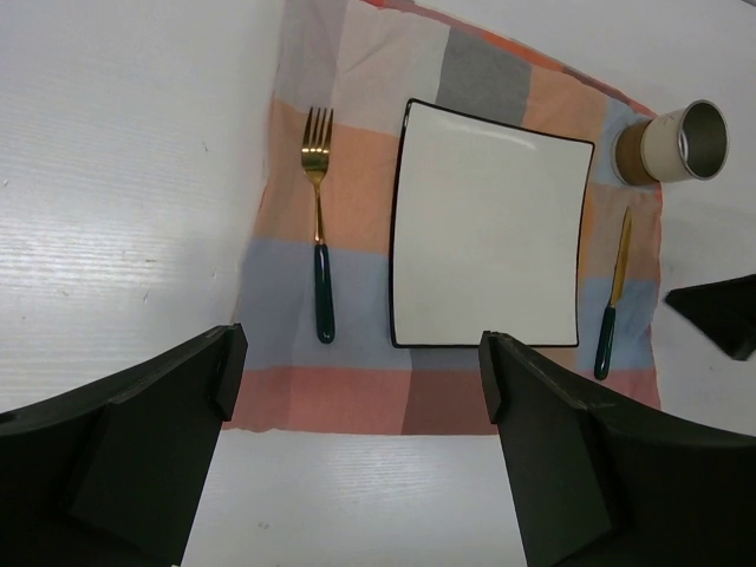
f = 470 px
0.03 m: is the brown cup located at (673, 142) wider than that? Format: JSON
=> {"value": true}
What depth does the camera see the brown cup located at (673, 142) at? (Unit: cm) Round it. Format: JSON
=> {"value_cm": 44}
